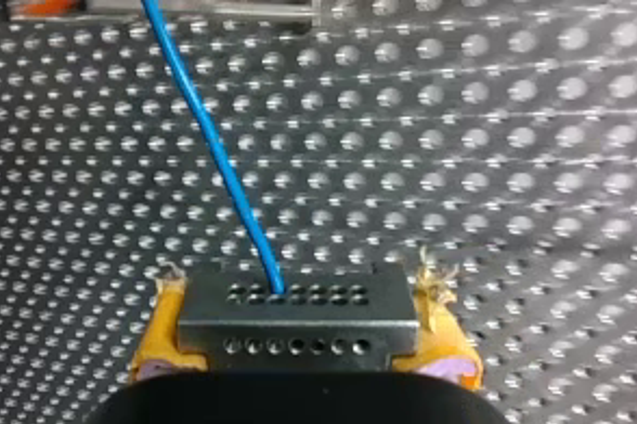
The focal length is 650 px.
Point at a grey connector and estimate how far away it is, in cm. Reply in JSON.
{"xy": [293, 310], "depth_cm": 11.9}
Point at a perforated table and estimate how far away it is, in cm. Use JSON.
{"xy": [596, 163], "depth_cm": 28.1}
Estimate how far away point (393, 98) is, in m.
0.309
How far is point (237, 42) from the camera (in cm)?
33.4
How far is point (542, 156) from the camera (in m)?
0.289
